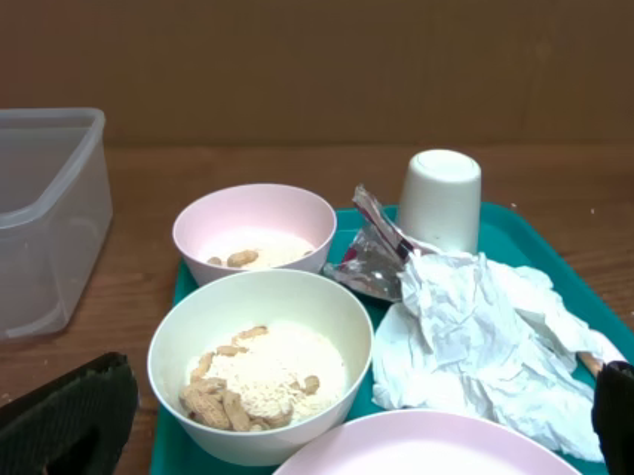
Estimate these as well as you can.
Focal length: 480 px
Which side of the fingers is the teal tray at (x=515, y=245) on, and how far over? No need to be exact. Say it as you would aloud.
Right by thirteen centimetres

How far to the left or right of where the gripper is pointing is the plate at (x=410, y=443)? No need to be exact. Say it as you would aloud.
Right by two centimetres

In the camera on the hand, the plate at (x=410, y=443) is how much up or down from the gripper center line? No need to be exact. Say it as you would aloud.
Down by fifteen centimetres

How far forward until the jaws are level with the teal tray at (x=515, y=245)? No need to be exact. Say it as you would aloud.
Thirty centimetres

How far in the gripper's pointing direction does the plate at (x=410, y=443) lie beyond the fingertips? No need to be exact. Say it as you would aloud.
Ten centimetres

